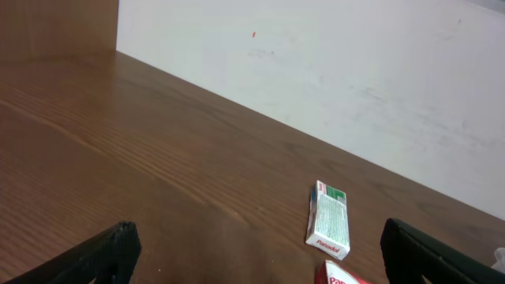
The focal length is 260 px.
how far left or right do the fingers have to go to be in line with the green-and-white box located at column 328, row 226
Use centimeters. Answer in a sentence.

Measured sideways from the fingers, the position of the green-and-white box located at column 328, row 226 is 9.5 cm to the right.

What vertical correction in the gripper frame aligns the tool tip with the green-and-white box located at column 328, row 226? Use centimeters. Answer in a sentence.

The gripper's vertical error to the green-and-white box located at column 328, row 226, expressed in its own frame, is 16.7 cm down.

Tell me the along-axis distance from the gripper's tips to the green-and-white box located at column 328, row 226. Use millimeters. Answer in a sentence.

Along the gripper's pointing direction, the green-and-white box located at column 328, row 226 lies ahead of the fingertips by 176 mm.

